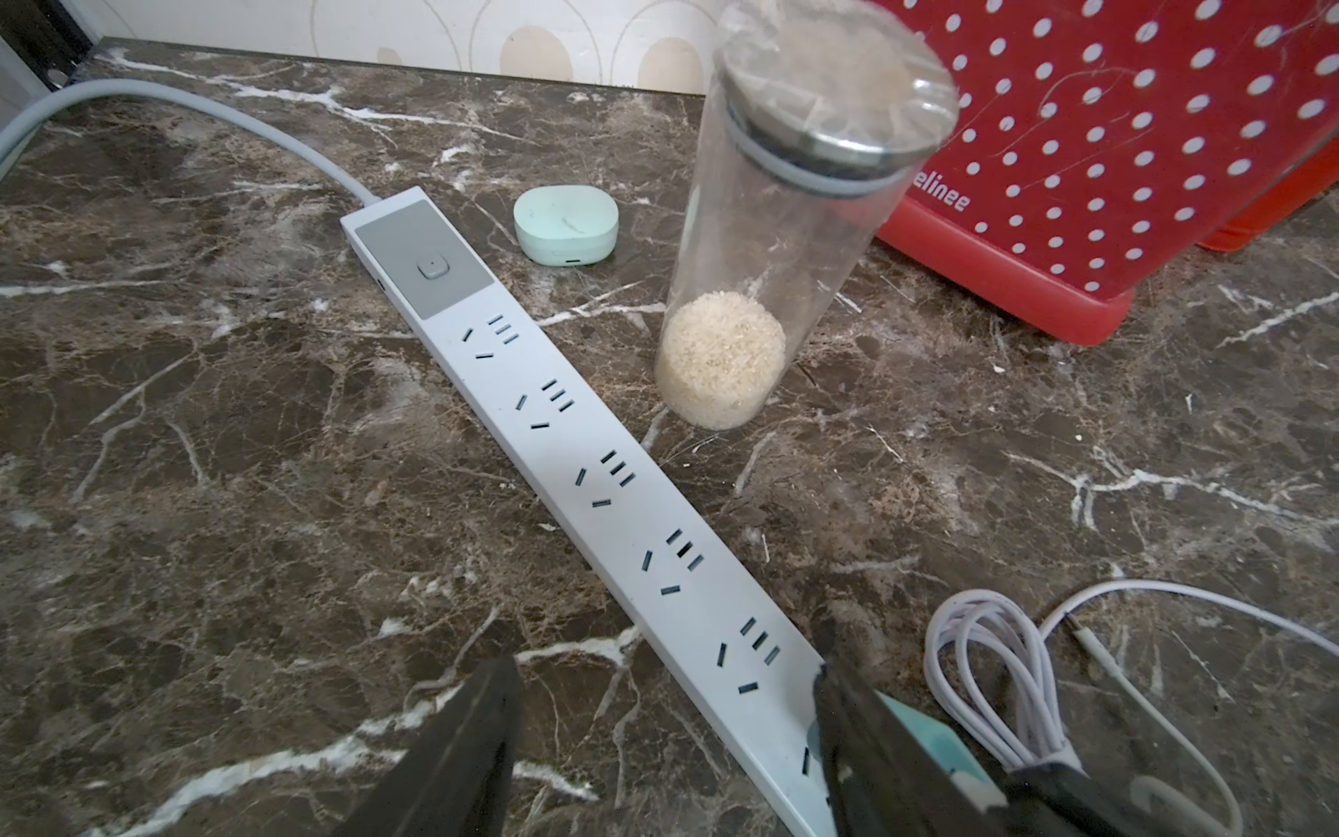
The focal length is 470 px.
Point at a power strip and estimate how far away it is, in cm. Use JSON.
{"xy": [741, 660], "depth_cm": 17.4}
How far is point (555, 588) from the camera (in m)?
0.20
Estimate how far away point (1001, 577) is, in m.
0.23
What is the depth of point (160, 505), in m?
0.20
